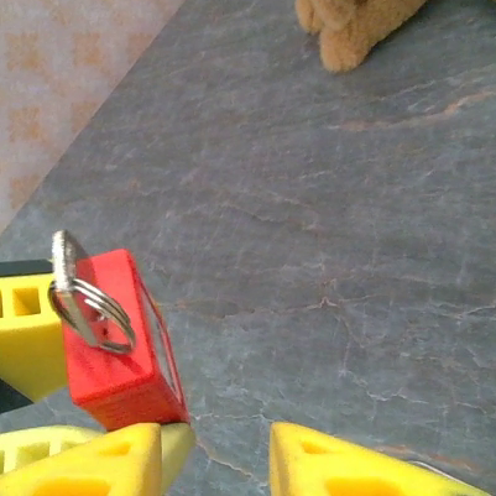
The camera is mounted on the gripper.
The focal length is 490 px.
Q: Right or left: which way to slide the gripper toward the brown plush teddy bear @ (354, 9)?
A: right
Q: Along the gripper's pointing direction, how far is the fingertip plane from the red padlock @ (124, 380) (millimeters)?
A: approximately 17 mm
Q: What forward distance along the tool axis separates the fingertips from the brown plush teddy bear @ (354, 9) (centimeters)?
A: approximately 37.9 cm
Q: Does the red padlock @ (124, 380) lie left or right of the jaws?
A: left
